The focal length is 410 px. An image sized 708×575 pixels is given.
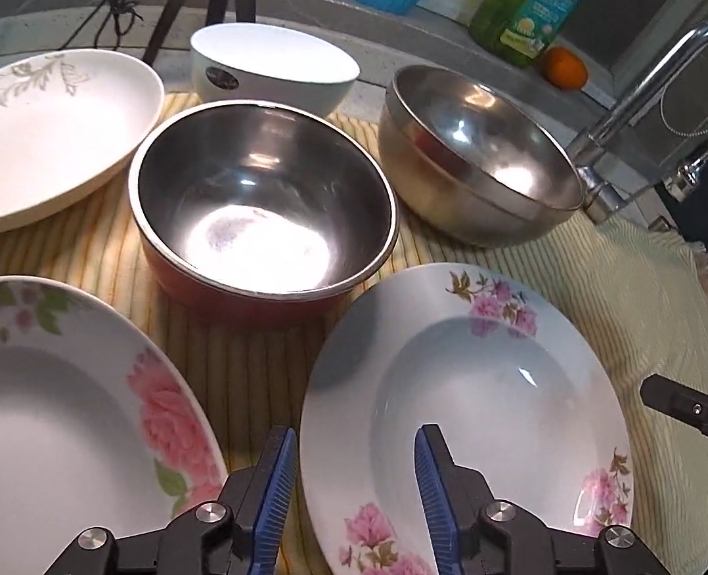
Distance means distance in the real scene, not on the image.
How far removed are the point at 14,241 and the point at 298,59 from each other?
0.634 ft

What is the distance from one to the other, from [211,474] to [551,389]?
19.1 centimetres

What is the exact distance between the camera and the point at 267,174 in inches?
7.62

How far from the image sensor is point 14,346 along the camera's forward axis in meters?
0.117

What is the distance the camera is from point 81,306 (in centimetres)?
12.6

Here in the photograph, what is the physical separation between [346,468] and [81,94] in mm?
297

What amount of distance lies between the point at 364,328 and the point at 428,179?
0.303ft

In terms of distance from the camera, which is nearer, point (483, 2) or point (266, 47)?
point (266, 47)

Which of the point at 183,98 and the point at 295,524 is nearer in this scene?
the point at 295,524

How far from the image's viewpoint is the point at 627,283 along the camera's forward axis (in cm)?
35.2

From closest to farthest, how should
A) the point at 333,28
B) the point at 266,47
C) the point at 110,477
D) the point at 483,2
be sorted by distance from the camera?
the point at 110,477 < the point at 266,47 < the point at 333,28 < the point at 483,2

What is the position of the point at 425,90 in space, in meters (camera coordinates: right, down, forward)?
(0.050, -0.140, 0.258)

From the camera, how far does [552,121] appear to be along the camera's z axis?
49.7cm

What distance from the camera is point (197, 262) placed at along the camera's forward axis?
169 mm

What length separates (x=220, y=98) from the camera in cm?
20.5

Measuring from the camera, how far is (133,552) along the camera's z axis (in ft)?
0.196

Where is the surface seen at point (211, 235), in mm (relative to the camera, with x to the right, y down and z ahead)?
(-66, -25, 178)

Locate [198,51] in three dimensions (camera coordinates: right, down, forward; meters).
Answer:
(-0.088, -0.137, 0.190)

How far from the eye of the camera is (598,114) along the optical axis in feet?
1.741

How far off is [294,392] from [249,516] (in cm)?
9.8

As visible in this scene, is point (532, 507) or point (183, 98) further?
point (183, 98)

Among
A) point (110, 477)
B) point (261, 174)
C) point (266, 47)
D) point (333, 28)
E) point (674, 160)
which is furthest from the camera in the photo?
point (674, 160)

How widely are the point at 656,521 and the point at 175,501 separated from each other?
0.330m
